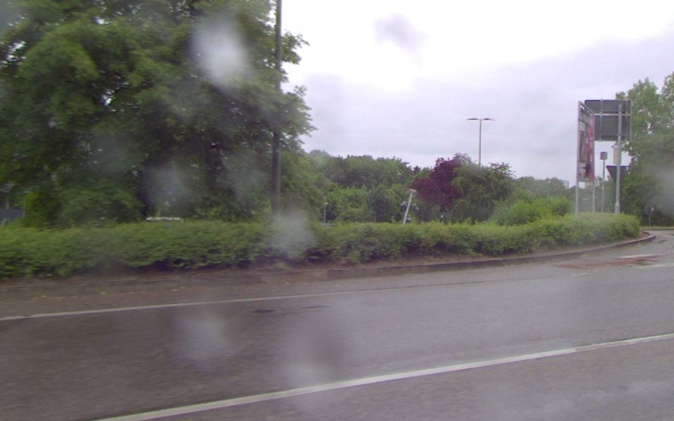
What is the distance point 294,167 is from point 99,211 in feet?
13.8

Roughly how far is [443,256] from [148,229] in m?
5.44

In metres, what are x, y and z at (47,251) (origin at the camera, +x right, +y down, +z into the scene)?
(-3.72, 0.50, 8.38)

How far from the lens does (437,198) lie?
44.9 metres

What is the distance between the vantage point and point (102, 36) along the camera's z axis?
32.5 feet

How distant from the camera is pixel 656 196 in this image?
46.8 meters

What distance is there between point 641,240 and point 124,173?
13839mm

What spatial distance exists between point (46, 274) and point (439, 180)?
39.9m

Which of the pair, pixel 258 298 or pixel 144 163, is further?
pixel 144 163

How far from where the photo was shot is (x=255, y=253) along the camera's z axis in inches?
399

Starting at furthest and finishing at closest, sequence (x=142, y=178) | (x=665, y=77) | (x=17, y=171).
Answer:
(x=665, y=77)
(x=17, y=171)
(x=142, y=178)

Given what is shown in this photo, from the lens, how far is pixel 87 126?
9.65m

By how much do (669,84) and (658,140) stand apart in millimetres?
9666

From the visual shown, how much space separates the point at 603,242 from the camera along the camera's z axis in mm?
16711

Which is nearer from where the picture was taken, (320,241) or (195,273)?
(195,273)

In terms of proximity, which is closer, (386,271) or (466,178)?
(386,271)

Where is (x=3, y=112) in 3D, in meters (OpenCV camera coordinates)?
(-5.49, -1.57, 10.72)

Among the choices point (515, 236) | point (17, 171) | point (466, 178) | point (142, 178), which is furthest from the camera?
point (466, 178)

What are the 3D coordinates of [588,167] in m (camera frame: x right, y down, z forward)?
(8.22, -1.35, 20.60)

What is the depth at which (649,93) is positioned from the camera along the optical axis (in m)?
54.2

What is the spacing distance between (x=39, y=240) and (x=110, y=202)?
5.32 feet

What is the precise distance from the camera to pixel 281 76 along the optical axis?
10.8 meters

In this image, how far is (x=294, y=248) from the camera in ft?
34.2
